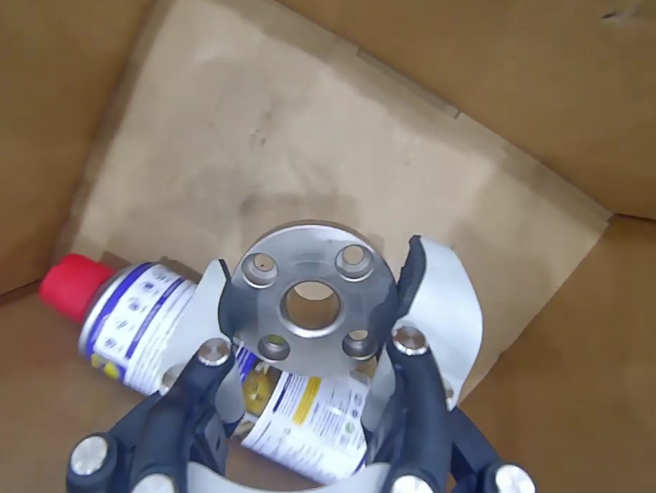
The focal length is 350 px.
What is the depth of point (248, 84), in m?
0.191
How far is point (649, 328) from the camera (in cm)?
14.2
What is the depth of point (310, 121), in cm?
19.4
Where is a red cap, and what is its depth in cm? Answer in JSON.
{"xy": [69, 287], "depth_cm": 17.9}
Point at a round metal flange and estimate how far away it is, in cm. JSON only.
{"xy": [298, 261], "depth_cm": 10.7}
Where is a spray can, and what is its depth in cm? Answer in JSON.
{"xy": [298, 421], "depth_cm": 16.9}
